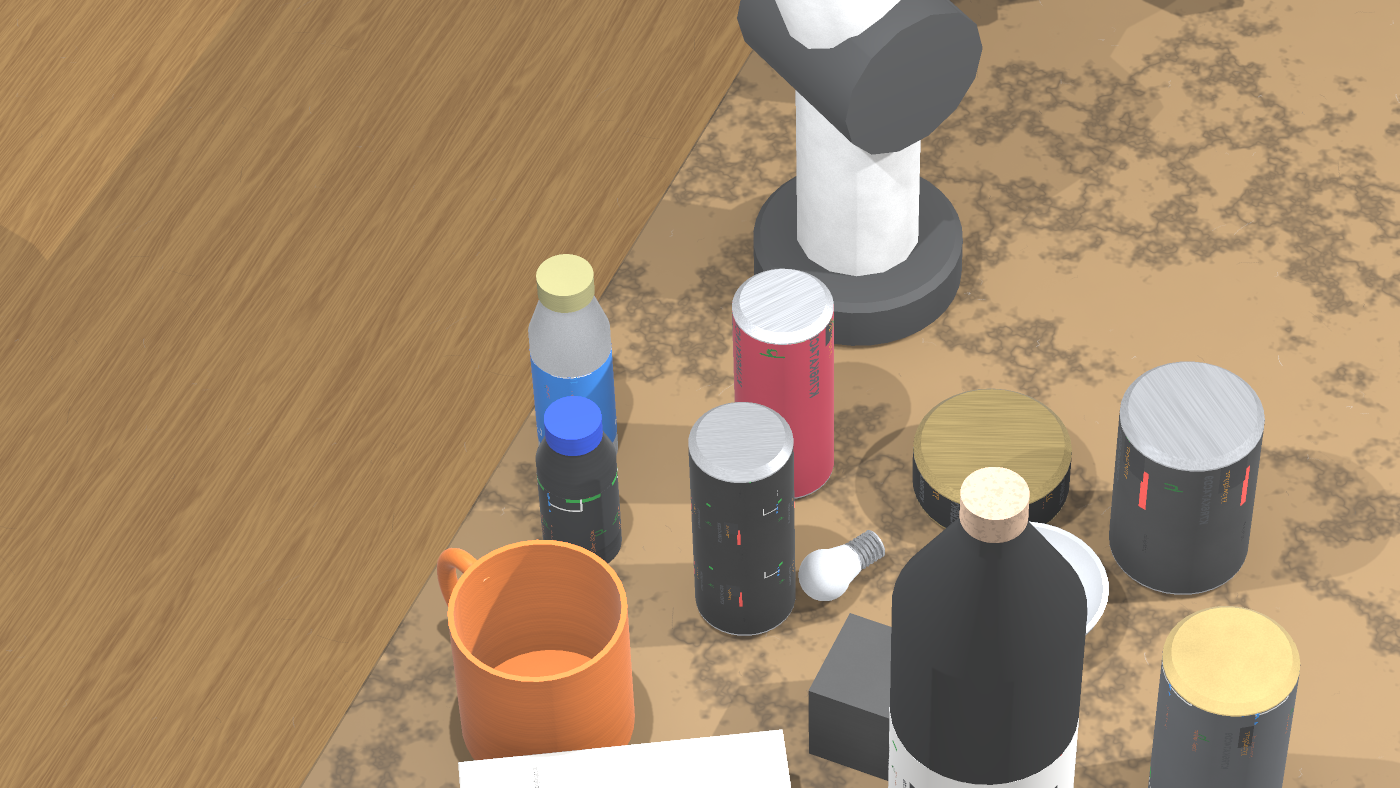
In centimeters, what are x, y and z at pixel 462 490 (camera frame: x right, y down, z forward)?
(-18.1, 7.3, 284.9)

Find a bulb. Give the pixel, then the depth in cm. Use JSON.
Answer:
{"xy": [838, 566], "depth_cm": 196.8}

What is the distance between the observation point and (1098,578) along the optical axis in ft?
6.44

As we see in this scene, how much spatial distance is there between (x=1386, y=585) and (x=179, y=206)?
1.36 metres

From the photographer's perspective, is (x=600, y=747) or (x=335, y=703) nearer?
(x=600, y=747)

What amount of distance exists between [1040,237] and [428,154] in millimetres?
1029

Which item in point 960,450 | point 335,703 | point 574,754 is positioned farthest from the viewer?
point 335,703

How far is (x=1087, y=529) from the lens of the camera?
201.2 centimetres

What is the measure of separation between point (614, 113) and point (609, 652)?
1.31 m

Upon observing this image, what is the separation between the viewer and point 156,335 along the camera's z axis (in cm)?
296.3

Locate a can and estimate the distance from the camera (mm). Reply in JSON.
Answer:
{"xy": [1224, 702], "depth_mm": 1783}

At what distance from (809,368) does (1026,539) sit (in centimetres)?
33.2

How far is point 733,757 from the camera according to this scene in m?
1.87

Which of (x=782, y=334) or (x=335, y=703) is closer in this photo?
(x=782, y=334)

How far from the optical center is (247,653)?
275.2 centimetres

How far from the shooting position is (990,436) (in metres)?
2.01

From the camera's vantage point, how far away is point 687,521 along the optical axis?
2023mm

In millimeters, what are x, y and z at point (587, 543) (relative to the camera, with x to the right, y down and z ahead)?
(-60, 79, 1985)

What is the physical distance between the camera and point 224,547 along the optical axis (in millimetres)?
2818
